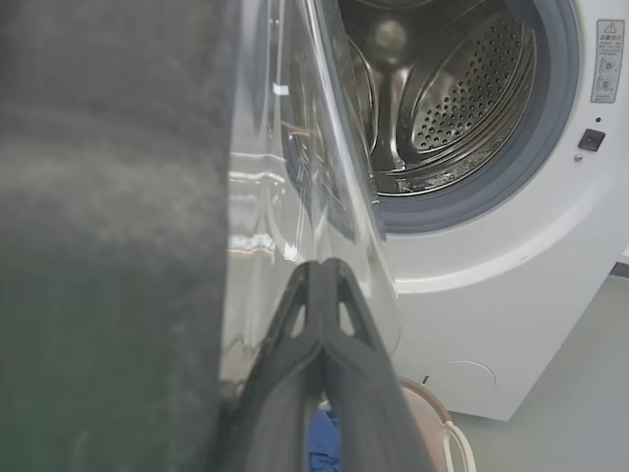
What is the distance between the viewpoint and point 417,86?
2.791 feet

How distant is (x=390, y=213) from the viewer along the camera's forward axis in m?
0.572

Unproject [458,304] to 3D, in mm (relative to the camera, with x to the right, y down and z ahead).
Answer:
(188, 90, 604)

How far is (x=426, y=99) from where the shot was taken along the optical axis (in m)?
0.861

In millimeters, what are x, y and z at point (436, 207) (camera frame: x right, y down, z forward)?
(148, -34, 562)

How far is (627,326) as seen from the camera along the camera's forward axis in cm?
104.8

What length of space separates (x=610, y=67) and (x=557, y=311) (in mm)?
310

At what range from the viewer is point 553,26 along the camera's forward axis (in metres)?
0.438

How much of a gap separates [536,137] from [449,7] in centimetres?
39.5

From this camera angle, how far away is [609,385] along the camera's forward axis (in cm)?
87.2

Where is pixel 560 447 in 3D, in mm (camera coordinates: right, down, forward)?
(404, 349, 731)

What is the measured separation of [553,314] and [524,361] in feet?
0.303

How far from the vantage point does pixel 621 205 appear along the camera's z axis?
50.8 cm

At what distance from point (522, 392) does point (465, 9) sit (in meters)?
0.635

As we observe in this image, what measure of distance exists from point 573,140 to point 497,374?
1.167 feet

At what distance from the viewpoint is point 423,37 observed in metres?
0.810

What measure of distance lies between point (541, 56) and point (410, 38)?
1.274 feet

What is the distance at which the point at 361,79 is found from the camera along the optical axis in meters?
0.837
